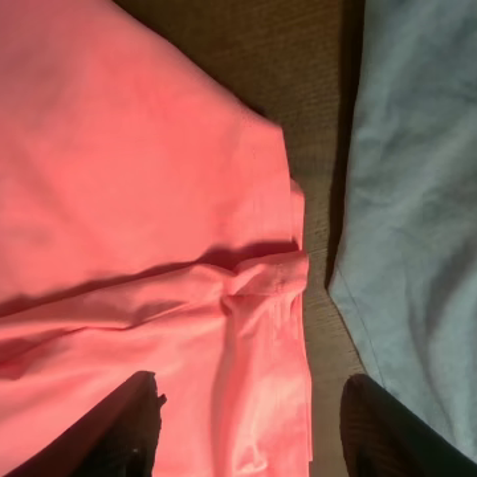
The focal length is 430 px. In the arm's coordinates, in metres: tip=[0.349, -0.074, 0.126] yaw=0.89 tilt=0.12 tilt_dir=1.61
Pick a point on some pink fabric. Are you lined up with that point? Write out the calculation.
Pink fabric: at (51, 166)
Going straight down, the gripper lands at: (227, 217)
Error right in the image ≈ -0.083 m
Error up in the image ≈ 0.027 m
Image right, in the arm's axes = (cos(yaw), sin(yaw)) = (cos(0.89), sin(0.89)) = (0.629, 0.777)
Image up, in the arm's axes = (-sin(yaw), cos(yaw)) = (-0.777, 0.629)
Move = error right × image right + error up × image up = -0.083 × (0.629, 0.777) + 0.027 × (-0.777, 0.629) = (-0.073, -0.048) m
Goal = tip + move = (0.349, -0.074) + (-0.073, -0.048) = (0.276, -0.122) m
Length of the move = √((-0.073)² + (-0.048)²) = 0.087 m
Lined up (within 0.02 m)? 0.087 ≥ 0.02, so no
